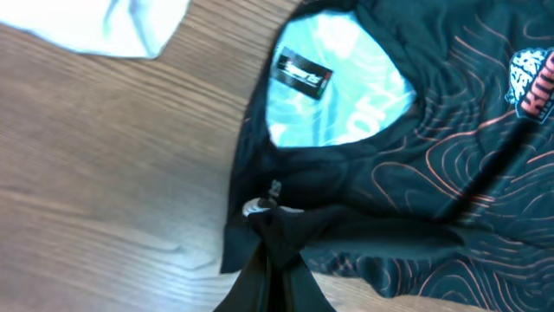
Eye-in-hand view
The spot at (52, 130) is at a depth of 26 cm.
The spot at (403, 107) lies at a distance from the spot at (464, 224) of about 14 cm.
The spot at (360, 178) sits 28 cm from the camera.
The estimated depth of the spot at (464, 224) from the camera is 29 cm.
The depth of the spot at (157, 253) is 28 cm.
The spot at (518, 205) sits 30 cm from the camera.
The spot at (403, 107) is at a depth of 27 cm.
